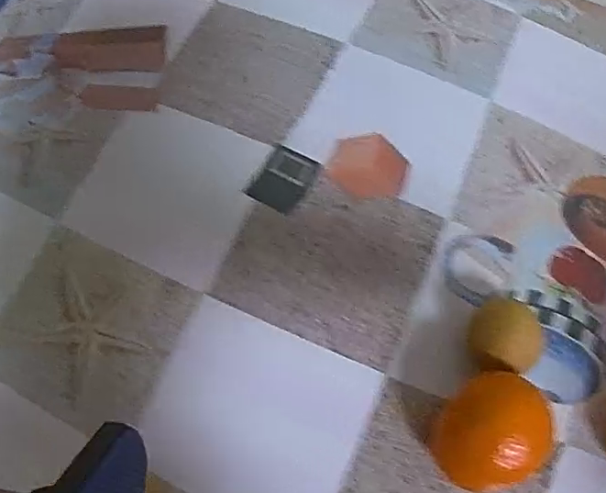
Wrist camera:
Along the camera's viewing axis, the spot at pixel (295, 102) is 8.8 in out.
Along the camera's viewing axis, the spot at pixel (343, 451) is 6.7 in out.
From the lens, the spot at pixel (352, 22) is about 9.5 in away.
